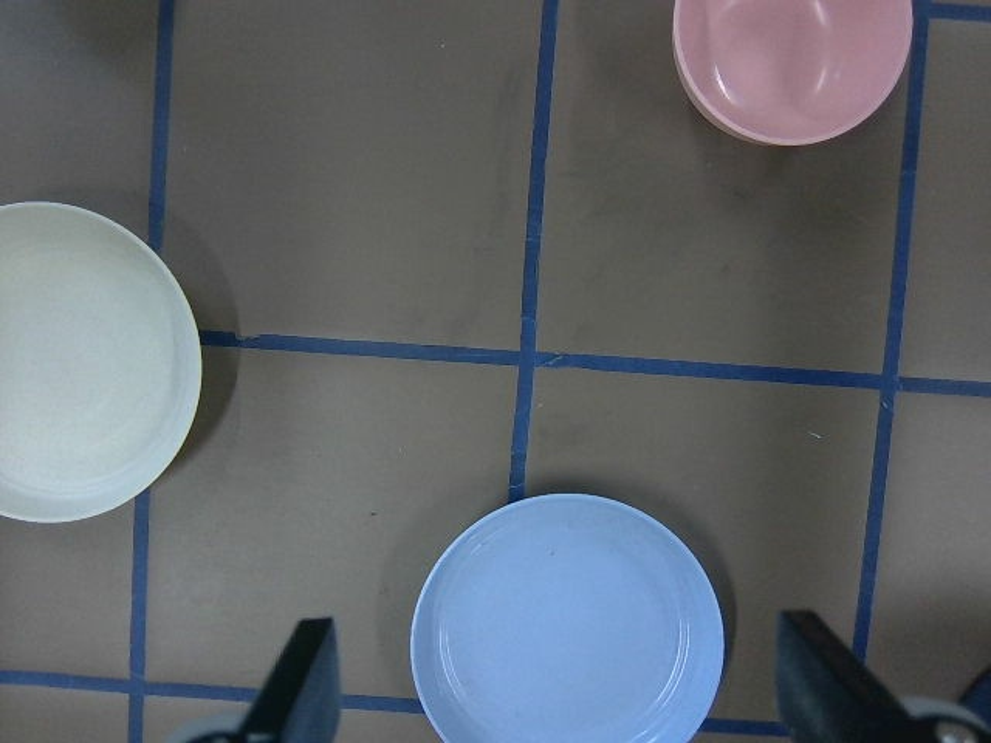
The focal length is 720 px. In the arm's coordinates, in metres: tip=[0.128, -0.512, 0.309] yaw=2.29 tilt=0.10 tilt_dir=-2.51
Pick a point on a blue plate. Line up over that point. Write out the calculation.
Blue plate: pixel (565, 626)
Spot straight below the gripper: (517, 460)
Gap right in the image ≈ 0.029 m
Gap up in the image ≈ -0.114 m
Image right, in the arm's axes = (cos(yaw), sin(yaw)) = (cos(2.29), sin(2.29)) = (-0.659, 0.752)
Image up, in the arm's axes = (-sin(yaw), cos(yaw)) = (-0.752, -0.659)
Move = gap right * image right + gap up * image up = 0.029 * (-0.659, 0.752) + (-0.114) * (-0.752, -0.659) = (0.067, 0.097) m
New position = tip + move = (0.128, -0.512) + (0.067, 0.097) = (0.195, -0.415) m
Length of the move = sqrt(0.067^2 + 0.097^2) = 0.118 m
Lined up before moving (within 0.02 m)? 0.118 >= 0.02, so no
